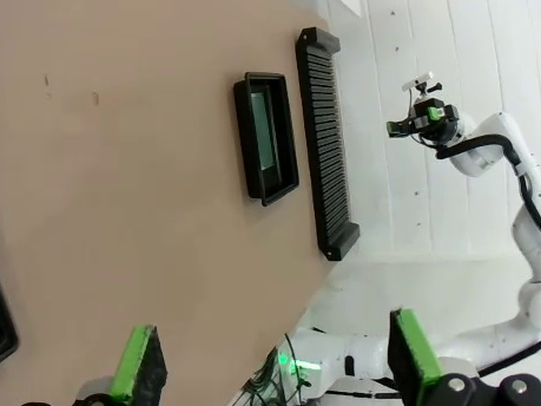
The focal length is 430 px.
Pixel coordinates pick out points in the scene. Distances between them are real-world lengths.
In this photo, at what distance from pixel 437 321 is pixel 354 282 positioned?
1.583 feet

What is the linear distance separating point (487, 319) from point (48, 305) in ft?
6.835

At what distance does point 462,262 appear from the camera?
6.218ft

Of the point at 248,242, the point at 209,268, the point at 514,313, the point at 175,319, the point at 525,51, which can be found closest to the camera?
the point at 175,319

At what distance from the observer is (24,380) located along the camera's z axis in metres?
0.268

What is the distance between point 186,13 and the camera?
0.475m

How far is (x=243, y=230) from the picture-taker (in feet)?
1.940

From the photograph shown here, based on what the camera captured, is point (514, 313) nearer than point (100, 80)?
No

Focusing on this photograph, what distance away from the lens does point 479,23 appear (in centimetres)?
163.2

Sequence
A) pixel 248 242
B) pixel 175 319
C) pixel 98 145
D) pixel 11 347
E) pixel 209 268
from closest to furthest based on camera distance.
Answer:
pixel 11 347, pixel 98 145, pixel 175 319, pixel 209 268, pixel 248 242

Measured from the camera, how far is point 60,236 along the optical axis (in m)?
0.315

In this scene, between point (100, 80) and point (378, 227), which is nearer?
point (100, 80)

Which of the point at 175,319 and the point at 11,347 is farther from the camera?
the point at 175,319

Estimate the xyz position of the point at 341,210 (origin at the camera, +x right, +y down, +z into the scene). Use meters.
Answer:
(0.159, 0.017, 0.954)

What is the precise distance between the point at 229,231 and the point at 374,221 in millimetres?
1598

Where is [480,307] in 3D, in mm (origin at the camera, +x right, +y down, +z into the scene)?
(1033, 522, 1895)

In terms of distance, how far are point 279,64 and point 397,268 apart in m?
1.549

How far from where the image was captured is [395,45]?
1.811 m

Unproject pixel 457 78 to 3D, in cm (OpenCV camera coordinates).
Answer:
(83.8, -55.8, 173.4)

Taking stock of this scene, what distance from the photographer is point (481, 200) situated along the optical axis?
5.961ft

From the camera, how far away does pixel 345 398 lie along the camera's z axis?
2223 mm

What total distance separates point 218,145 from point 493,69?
1622 mm

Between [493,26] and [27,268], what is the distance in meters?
1.956
